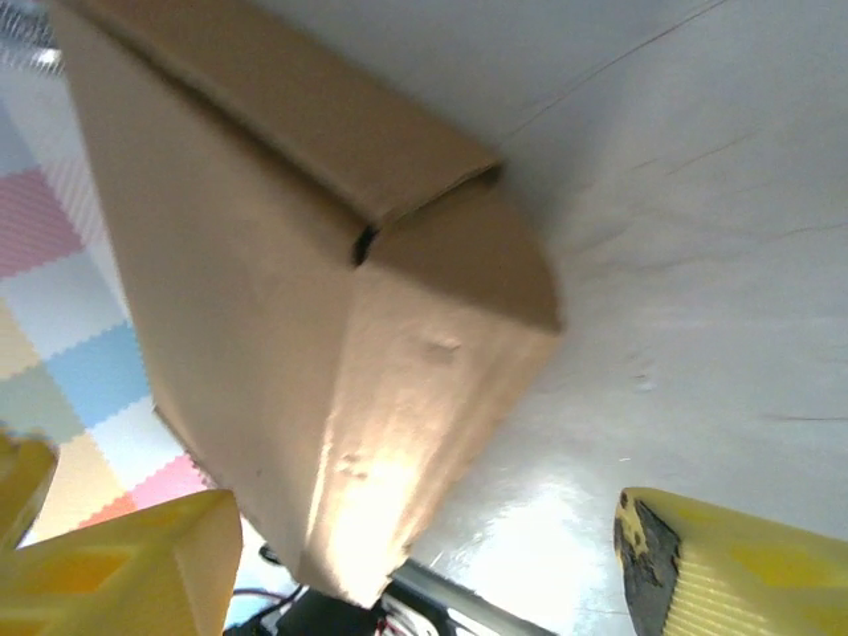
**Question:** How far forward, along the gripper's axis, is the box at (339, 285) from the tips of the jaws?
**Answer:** 2.0 inches

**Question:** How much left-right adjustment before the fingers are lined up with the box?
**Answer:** 0.8 inches to the left

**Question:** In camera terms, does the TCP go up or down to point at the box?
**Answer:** up

